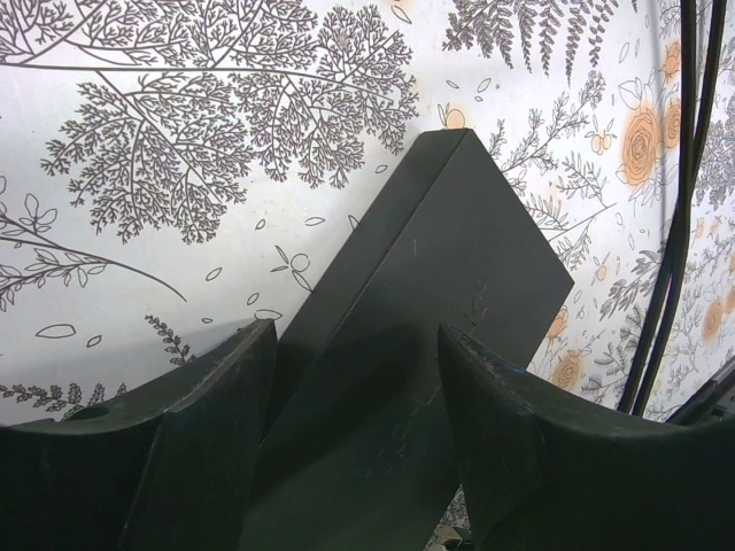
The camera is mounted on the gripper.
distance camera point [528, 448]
It's roughly 6.9 cm from the lens.

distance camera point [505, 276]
It's roughly 17.6 cm from the lens.

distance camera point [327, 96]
It's roughly 14.8 cm from the lens.

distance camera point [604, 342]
It's roughly 28.7 cm from the lens.

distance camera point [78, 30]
It's roughly 10.8 cm from the lens.

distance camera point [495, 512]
It's roughly 8.6 cm from the lens.

